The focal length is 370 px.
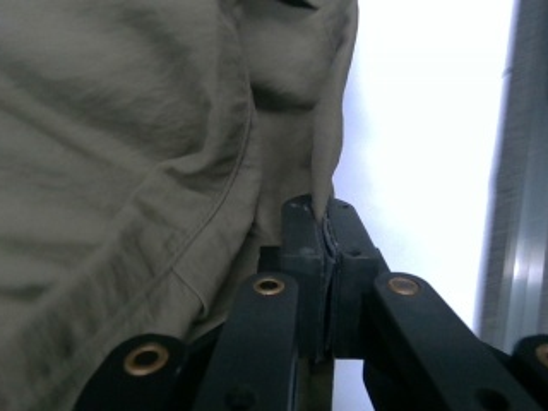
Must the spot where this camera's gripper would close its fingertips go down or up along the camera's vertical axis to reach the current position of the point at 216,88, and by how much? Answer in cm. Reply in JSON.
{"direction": "up", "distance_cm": 5.2}

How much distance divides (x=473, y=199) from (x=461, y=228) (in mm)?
14

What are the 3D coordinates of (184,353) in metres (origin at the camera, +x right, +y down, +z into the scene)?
(-0.014, 0.024, 0.060)

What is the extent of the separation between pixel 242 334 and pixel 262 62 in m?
0.113

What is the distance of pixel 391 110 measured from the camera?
155 millimetres

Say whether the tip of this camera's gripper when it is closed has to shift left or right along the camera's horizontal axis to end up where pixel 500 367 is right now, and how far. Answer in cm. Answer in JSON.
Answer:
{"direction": "right", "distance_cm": 2.1}

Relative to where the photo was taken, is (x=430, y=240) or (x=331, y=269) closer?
(x=331, y=269)

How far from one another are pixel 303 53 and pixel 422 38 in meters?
0.061

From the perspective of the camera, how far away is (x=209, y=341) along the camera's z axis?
0.068m

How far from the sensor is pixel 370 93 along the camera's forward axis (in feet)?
0.509

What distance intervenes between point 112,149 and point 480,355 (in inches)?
5.13

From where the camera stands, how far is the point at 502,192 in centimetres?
15.7

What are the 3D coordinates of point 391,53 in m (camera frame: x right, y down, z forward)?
(0.051, -0.066, 0.159)

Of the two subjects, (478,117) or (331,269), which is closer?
(331,269)

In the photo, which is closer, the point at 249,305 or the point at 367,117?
the point at 249,305

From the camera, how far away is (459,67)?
16.3 cm

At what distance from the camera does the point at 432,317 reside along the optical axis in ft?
0.206

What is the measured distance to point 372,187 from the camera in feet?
0.483

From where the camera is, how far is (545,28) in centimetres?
17.7

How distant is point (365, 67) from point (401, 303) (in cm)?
11.9

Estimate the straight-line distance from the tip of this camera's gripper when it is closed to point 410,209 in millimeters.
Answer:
55

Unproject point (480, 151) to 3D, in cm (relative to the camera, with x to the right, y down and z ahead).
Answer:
(8.9, -2.3, 15.8)

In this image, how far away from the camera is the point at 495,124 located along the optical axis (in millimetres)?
162

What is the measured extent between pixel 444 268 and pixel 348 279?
82mm

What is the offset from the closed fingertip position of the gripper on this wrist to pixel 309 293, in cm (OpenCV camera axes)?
(-0.4, 1.1, -3.0)
